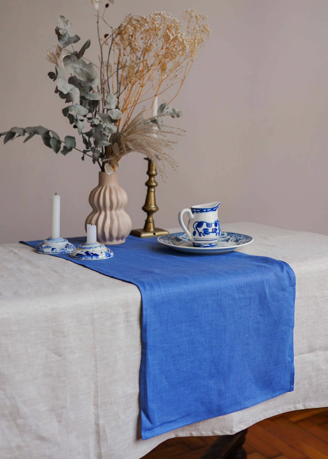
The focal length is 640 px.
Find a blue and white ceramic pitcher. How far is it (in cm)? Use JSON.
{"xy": [202, 224], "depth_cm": 160.8}
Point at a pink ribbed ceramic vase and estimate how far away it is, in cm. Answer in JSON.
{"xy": [109, 210], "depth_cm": 174.4}
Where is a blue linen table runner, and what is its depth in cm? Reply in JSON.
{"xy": [204, 329], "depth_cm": 135.5}
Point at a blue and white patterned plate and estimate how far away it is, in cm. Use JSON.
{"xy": [218, 247], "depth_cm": 160.0}
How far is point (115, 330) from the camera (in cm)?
128.4
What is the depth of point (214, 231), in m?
1.616
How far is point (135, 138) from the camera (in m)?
1.667
